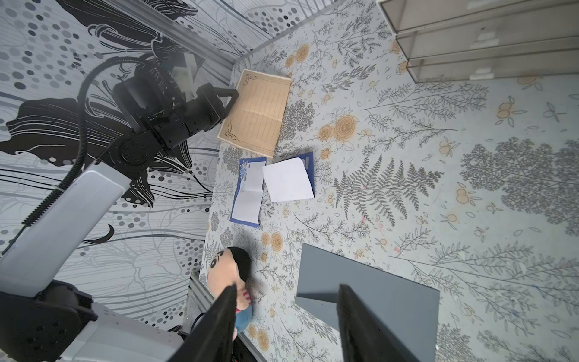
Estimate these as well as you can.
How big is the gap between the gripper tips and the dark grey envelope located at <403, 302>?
around 25.6 cm
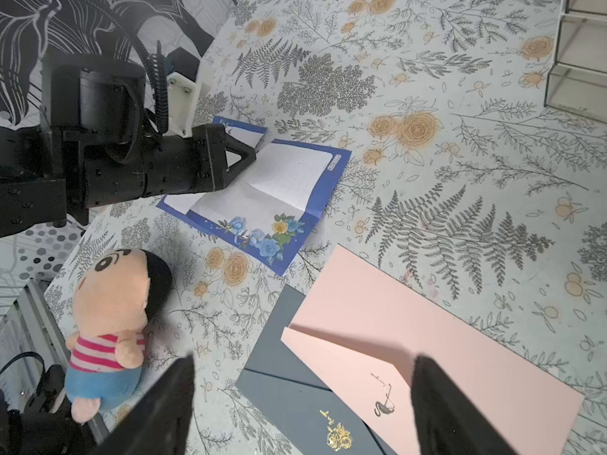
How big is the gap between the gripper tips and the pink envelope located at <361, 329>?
around 23.9 cm
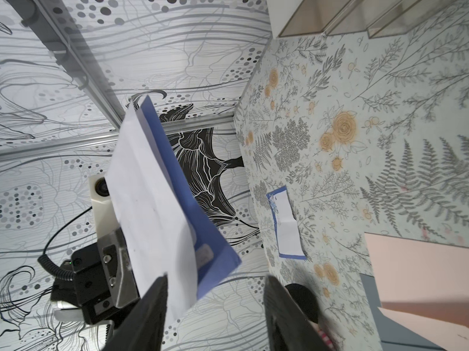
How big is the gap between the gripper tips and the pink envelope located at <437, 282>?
around 27.7 cm
